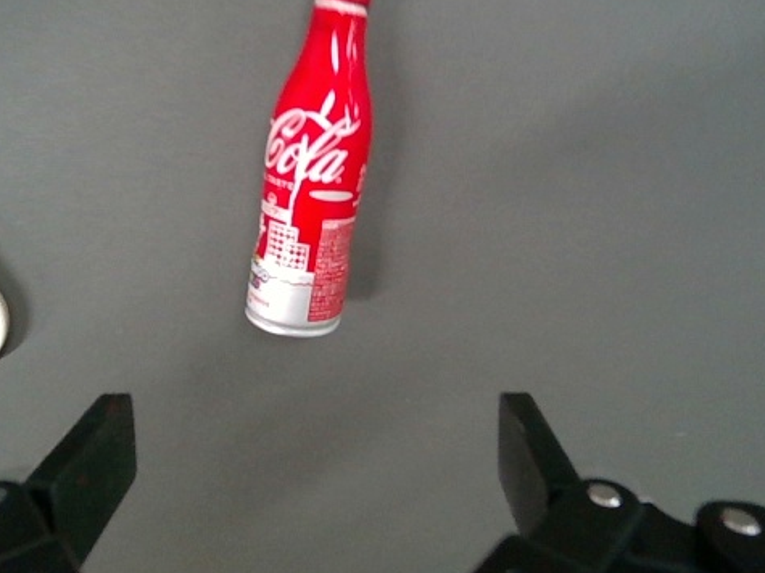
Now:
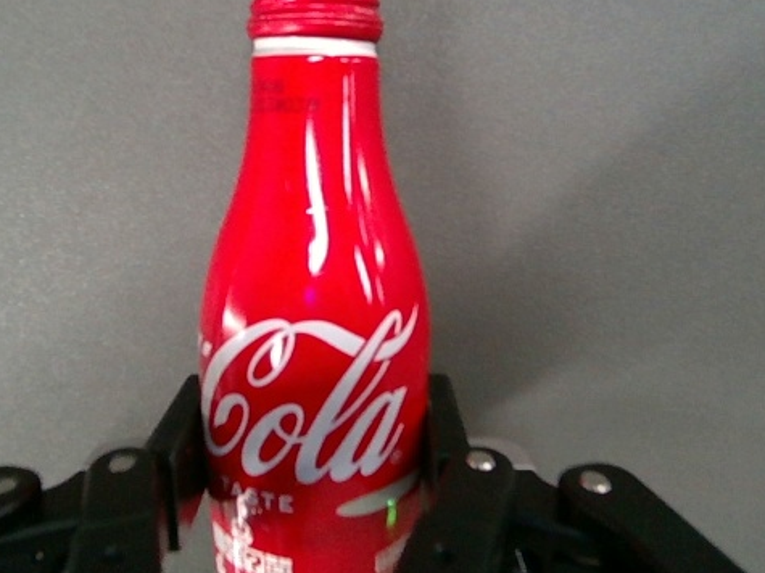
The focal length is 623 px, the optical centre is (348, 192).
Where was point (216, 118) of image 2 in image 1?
[289, 25]
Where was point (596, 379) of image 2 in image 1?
[446, 178]
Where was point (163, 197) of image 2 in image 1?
[257, 58]
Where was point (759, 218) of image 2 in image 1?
[530, 113]
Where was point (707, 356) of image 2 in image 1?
[498, 175]
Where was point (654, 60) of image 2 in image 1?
[493, 31]
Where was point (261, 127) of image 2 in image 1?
[319, 30]
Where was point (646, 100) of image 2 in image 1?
[487, 49]
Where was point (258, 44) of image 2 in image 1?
[317, 1]
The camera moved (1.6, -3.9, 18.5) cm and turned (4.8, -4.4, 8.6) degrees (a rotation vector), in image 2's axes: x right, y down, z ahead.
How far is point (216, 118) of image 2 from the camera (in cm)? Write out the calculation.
In image 1: (289, 25)
Lens distortion: small
With the camera's turn undone = (289, 25) rotated by (-4.8, 4.4, -8.6) degrees = (318, 87)
Parallax in x = 318 - 216 = 102 px
Pixels from centre = 318 - 348 = -30 px
Depth = (focal length · move right - pixels from centre · move ahead) / parallax = (623 · 1.6 - (-30) · 18.5) / 102 = (996.8 - (-555)) / 102 = 1551.8 / 102 = 15.2 cm
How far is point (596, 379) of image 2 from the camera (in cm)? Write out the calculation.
In image 1: (446, 178)
Lens distortion: small
With the camera's turn undone = (446, 178) rotated by (-4.8, 4.4, -8.6) degrees = (496, 212)
Parallax in y = 212 - 379 = -167 px
Pixels from centre = 212 - 192 = 20 px
Depth = (focal length · move down - pixels from centre · move ahead) / parallax = (623 · (-3.9) - 20 · 18.5) / (-167) = (-2429.7 - 370) / (-167) = -2799.7 / (-167) = 16.8 cm
